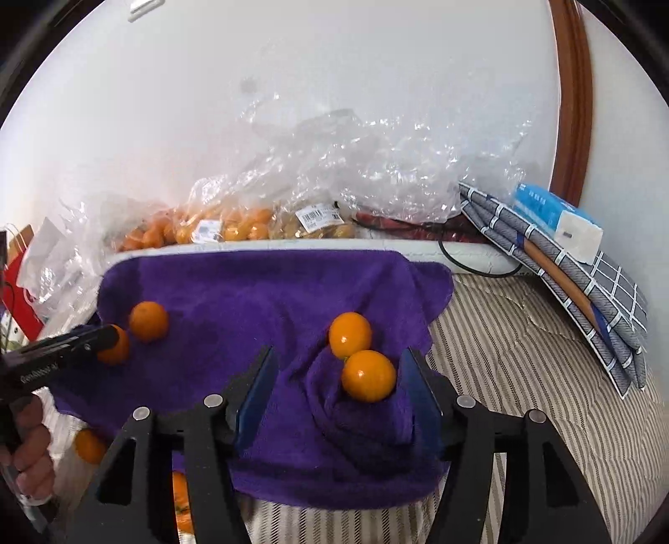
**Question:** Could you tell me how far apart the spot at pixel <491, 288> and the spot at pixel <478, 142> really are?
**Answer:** My estimate is 25 cm.

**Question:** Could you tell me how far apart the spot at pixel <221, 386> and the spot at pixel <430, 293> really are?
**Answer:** My estimate is 19 cm.

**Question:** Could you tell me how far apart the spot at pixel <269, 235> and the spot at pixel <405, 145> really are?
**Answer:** My estimate is 22 cm.

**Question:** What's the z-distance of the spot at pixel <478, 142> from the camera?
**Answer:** Depth: 33 cm.

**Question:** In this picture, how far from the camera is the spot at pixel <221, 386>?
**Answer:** The camera is 17 cm from the spot at pixel <221, 386>.

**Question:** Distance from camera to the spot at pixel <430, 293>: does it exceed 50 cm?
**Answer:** No

